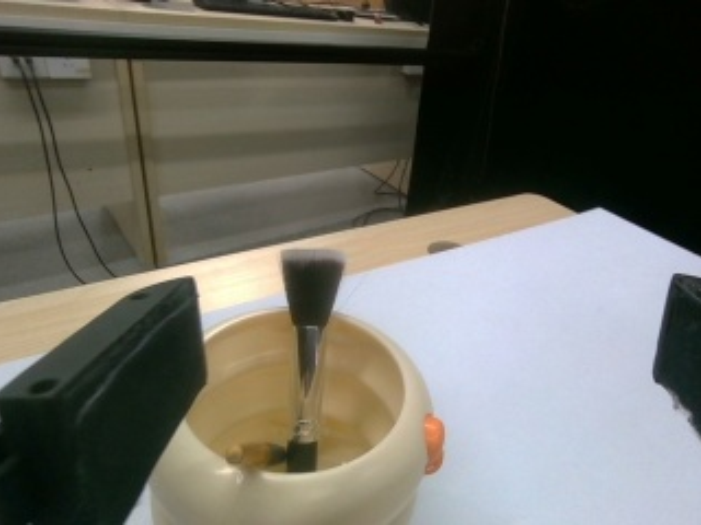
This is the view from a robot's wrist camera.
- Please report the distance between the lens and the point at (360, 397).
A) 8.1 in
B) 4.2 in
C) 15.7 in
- A)
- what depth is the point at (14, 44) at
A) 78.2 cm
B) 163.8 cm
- A)
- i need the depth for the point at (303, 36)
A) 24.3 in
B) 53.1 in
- B)
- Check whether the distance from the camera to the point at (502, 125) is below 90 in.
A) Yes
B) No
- A)
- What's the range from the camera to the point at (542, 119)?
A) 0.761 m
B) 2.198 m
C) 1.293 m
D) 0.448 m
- C)
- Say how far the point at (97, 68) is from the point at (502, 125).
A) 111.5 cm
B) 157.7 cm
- A)
